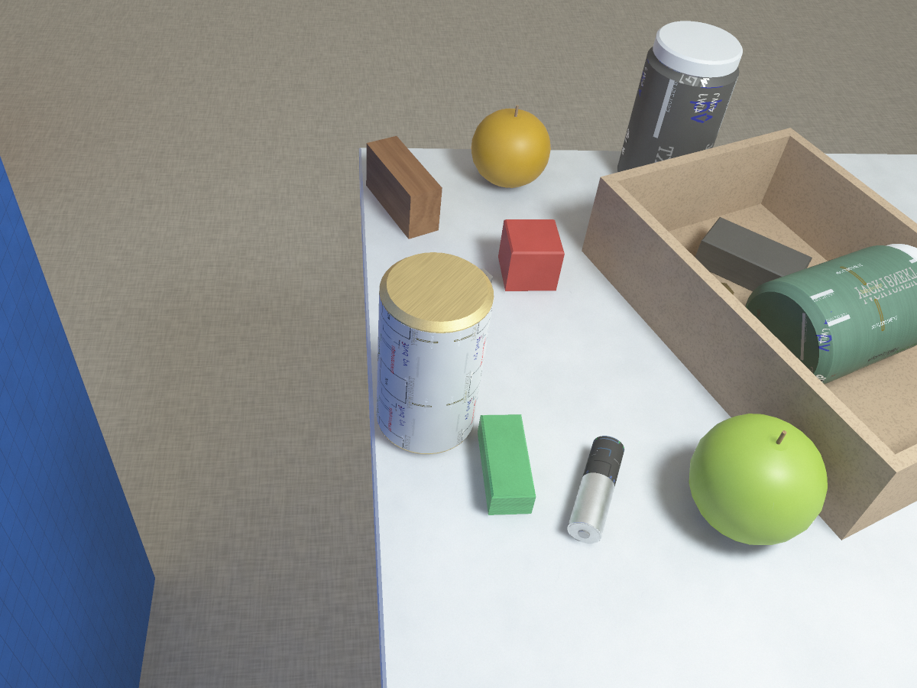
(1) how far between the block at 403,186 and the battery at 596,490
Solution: 0.295 m
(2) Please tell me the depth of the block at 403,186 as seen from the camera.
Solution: 0.671 m
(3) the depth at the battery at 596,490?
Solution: 0.515 m
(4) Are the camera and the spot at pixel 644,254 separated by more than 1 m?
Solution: Nope
